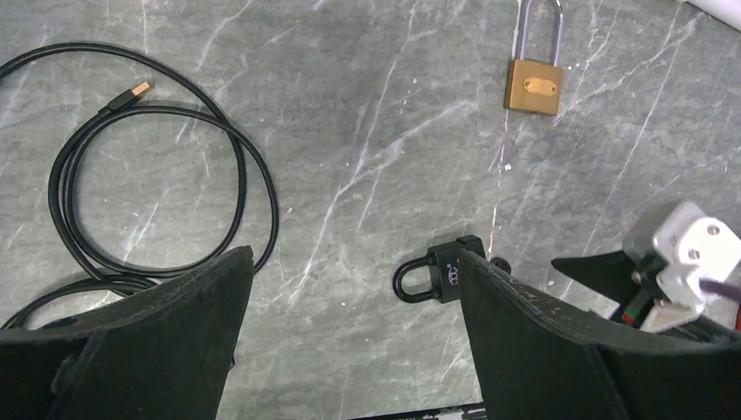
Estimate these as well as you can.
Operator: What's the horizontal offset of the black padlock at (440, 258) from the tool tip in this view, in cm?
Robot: Should be 6.9 cm right.
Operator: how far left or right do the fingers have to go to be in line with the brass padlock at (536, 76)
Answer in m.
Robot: 0.161 m right, approximately.
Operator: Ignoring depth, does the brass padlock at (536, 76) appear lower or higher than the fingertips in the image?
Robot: The brass padlock at (536, 76) is higher in the image.
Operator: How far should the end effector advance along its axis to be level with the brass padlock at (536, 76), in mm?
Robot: It's 244 mm.
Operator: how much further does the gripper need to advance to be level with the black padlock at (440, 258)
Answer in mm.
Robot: 103 mm along the approach axis.
